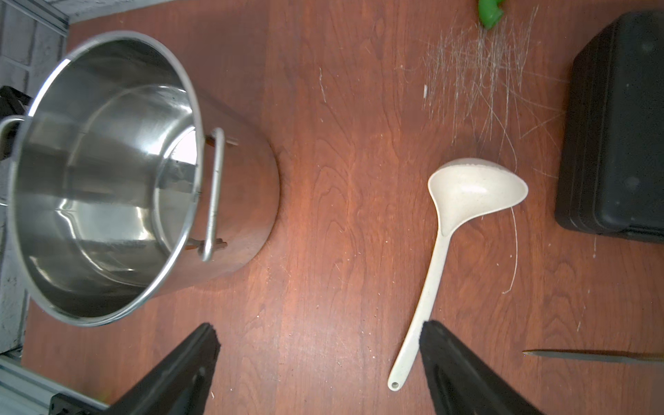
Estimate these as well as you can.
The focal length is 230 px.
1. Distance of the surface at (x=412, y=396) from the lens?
28.4 cm
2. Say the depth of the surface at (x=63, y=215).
29.8 cm
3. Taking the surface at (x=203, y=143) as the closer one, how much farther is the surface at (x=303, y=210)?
15.0 cm
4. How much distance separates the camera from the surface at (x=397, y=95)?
31.8 cm
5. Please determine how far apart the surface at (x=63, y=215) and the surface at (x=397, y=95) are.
46.1 cm
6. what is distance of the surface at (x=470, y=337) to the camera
27.4 cm
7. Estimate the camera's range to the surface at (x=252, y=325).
34.7 cm
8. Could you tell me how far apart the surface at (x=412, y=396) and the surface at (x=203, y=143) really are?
35.0 cm
